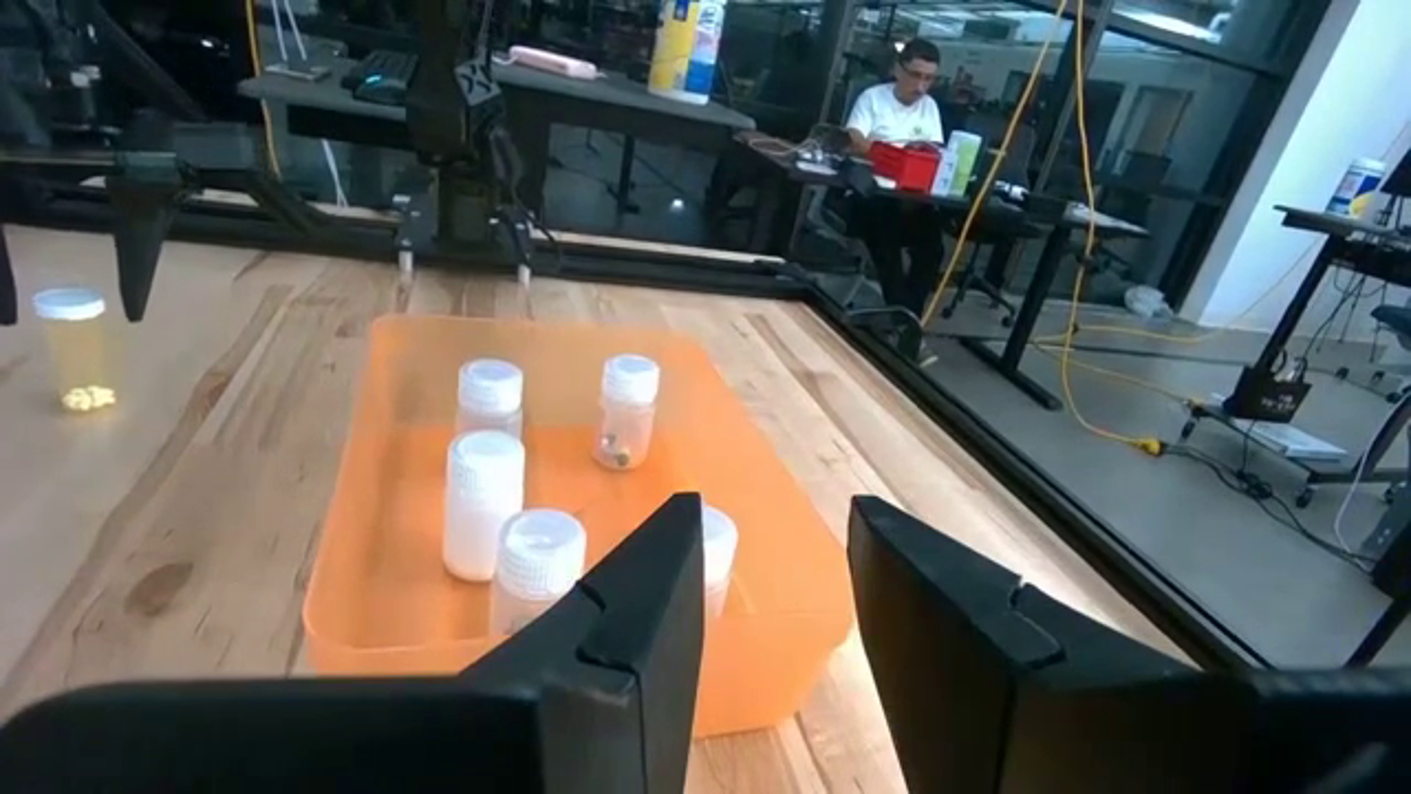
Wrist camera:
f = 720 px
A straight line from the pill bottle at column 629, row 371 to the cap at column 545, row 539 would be six inches long.
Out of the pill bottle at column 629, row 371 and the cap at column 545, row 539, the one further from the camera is the pill bottle.
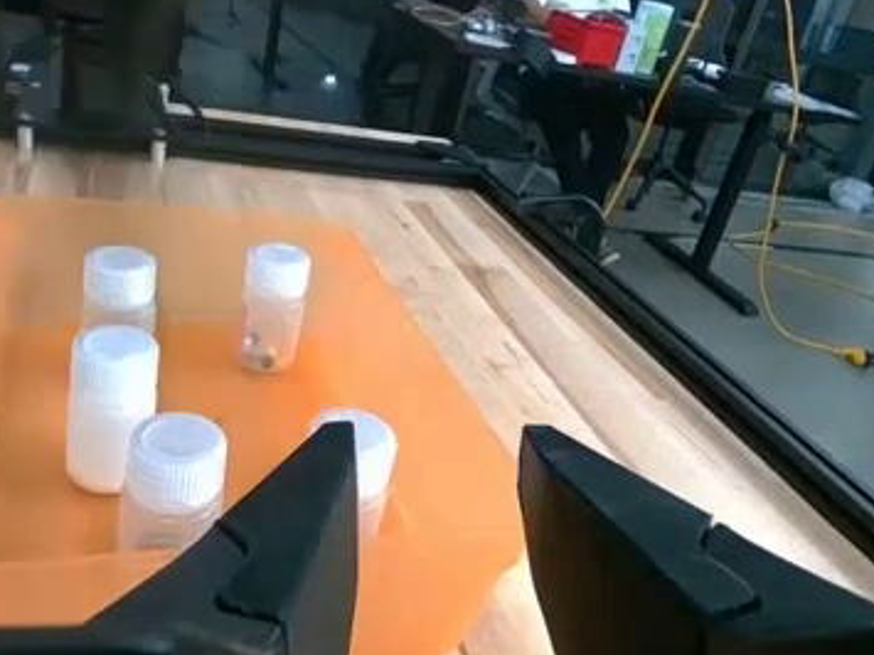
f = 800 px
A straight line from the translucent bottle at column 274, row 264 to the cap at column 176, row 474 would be seven inches long.
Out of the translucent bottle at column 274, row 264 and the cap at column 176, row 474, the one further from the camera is the translucent bottle.
